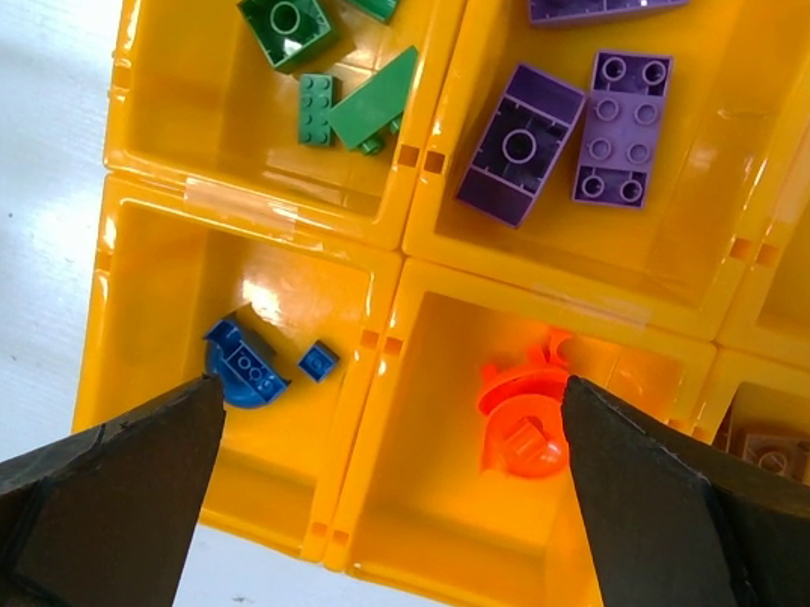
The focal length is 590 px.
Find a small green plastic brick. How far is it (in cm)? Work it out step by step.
Pixel: (290, 24)
Opposite edges: (257, 38), (319, 3)
Span in pixels = √((319 − 257)² + (38 − 3)²) = 71 px
Physical span ≈ 3.1 cm
Distance from the camera = focal length × physical span / span in pixels = 590 × 3.1 / 71 = 25.8 cm
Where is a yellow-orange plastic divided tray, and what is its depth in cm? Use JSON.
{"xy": [712, 304], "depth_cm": 20.9}
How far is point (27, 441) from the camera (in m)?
0.352
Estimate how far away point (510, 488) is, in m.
0.317
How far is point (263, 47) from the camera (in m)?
0.257
